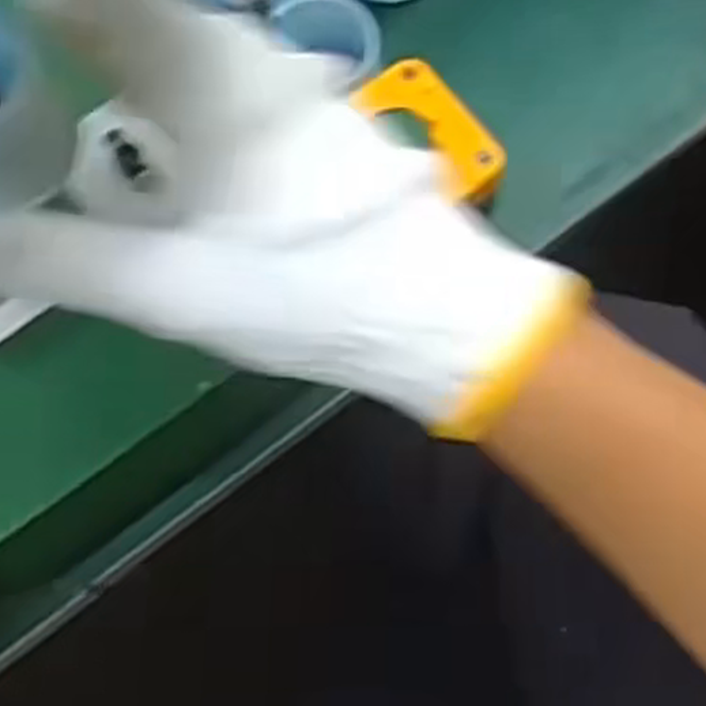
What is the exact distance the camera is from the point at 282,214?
29.8 cm

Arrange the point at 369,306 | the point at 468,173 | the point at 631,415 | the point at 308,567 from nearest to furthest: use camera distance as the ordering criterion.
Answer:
the point at 369,306 < the point at 631,415 < the point at 468,173 < the point at 308,567

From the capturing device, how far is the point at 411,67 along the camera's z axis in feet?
1.470

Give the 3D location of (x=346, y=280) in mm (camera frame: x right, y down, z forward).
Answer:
(-2, -20, 298)

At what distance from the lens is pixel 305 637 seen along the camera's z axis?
23.25 inches

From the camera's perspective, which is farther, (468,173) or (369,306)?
(468,173)

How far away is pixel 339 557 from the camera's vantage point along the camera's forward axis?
56.7cm

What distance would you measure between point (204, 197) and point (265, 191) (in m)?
0.017

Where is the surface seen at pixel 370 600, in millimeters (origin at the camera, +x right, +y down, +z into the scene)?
(10, 120, 542)

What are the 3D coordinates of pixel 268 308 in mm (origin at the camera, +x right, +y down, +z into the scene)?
(-23, -13, 300)

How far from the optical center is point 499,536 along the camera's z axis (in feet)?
1.479

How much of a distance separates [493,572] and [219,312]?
8.28 inches

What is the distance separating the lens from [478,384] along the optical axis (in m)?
0.300

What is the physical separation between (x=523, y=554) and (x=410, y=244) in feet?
0.629

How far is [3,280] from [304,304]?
0.084 metres

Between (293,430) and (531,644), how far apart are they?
0.133m

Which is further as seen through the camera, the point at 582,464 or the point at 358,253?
the point at 582,464

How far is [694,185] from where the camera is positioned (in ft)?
3.569

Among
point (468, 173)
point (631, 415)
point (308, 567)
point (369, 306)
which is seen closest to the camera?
point (369, 306)

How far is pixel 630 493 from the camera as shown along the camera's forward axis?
0.334 metres

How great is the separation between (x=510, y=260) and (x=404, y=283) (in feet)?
0.115

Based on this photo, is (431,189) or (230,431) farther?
(230,431)

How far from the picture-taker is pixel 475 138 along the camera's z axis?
439 mm
